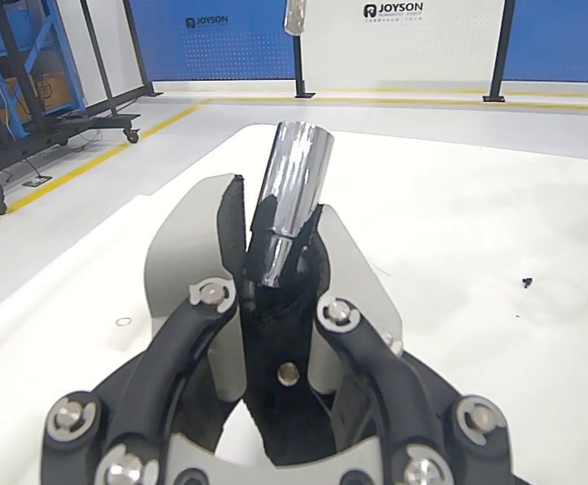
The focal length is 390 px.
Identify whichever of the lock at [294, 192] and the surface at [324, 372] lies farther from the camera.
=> lock at [294, 192]
